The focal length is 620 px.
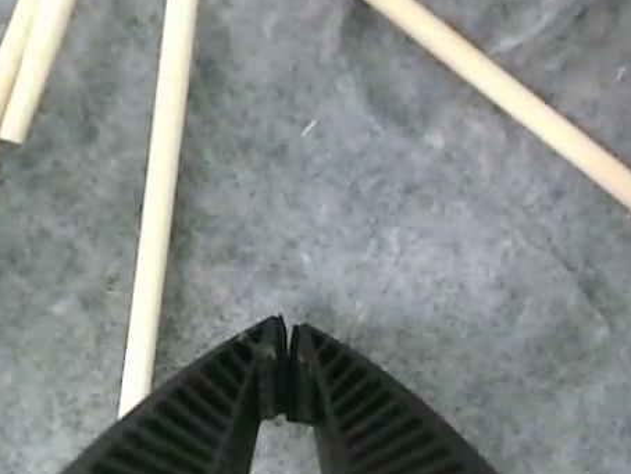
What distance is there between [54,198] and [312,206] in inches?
2.04

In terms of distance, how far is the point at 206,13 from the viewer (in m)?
0.125

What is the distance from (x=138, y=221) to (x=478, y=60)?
76 mm

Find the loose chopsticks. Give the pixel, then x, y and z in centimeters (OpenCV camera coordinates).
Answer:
(163, 168), at (-3.0, -1.3, 12.4)

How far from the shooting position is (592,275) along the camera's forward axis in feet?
0.423

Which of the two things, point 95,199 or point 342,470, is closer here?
point 342,470

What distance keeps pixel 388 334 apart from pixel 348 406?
0.031m

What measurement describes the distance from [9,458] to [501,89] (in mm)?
126

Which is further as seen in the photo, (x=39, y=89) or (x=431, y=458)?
(x=39, y=89)

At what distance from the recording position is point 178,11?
0.401ft

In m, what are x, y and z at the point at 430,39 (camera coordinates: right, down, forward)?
(0.023, -0.039, 0.124)

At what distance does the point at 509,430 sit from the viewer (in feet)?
0.431

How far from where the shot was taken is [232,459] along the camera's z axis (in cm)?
9.5

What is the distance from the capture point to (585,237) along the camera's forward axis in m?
0.128

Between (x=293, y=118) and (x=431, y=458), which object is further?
(x=293, y=118)

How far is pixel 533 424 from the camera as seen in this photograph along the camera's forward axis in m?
0.131

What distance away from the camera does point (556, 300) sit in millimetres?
129

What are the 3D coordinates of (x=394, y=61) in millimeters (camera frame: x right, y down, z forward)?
(16, -35, 125)
